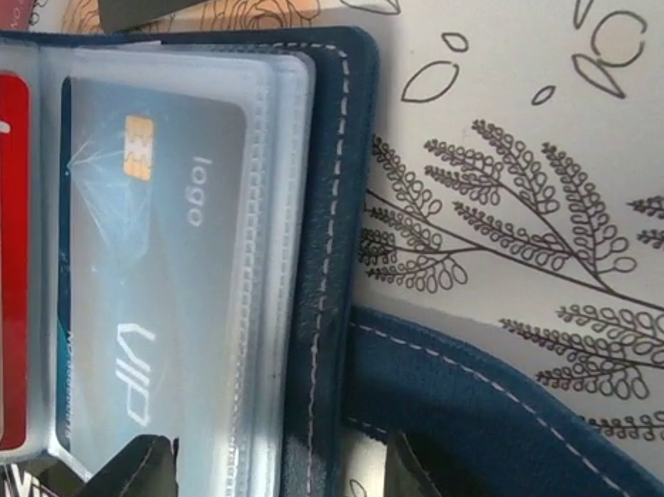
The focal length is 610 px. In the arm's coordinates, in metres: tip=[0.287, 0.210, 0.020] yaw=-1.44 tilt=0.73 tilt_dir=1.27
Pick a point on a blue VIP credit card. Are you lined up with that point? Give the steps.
Blue VIP credit card: at (154, 144)
Where the gripper would land if it went straight down: (309, 453)
Offset right in the picture: about -0.027 m
Offset up in the picture: about 0.050 m
Picture right, in the arm's axes = (cos(yaw), sin(yaw)) = (cos(-1.44), sin(-1.44)) = (0.130, -0.991)
Picture up, in the arm's axes = (-sin(yaw), cos(yaw)) = (0.991, 0.130)
Move = offset right * picture right + offset up * picture up = -0.027 * (0.130, -0.991) + 0.050 * (0.991, 0.130) = (0.046, 0.033) m
Target = tip + move = (0.287, 0.210) + (0.046, 0.033) = (0.333, 0.243) m
Distance to move = sqrt(0.046^2 + 0.033^2) = 0.057 m
Lined up (within 0.02 m)? 0.057 >= 0.02, so no
